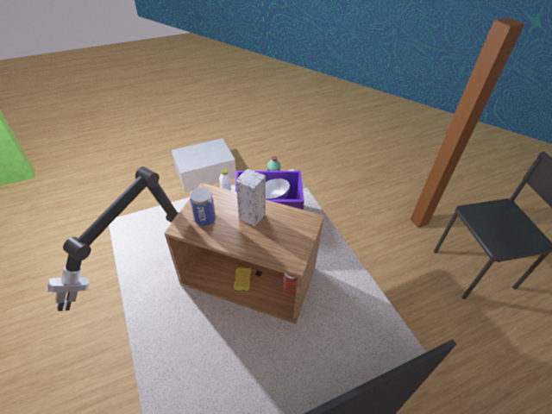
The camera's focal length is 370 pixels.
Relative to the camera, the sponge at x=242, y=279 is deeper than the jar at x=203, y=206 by 0.26m.
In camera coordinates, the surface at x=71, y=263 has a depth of 1.15m.
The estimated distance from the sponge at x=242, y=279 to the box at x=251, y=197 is 0.44m.
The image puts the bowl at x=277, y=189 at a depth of 1.73m.
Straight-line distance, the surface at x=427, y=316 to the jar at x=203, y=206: 1.77m.
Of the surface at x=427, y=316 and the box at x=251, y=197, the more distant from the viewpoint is the surface at x=427, y=316.
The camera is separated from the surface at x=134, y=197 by 1.25m.
